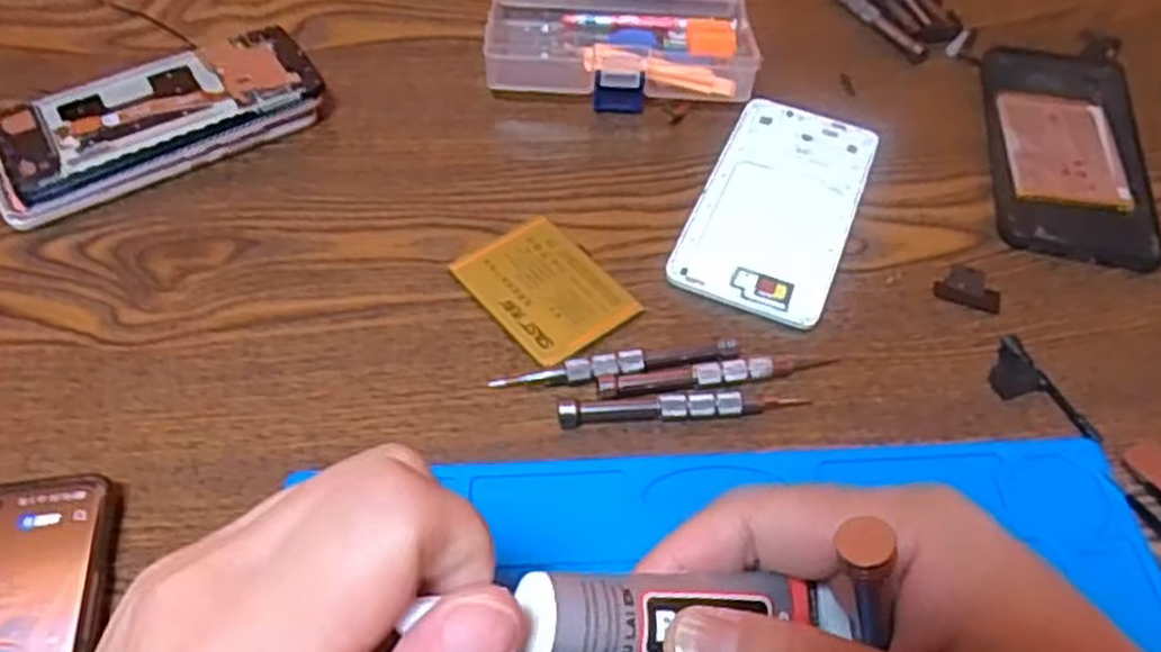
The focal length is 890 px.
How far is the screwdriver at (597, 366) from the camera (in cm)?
37.1
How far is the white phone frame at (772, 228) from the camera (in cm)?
44.0
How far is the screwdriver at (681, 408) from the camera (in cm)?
35.9
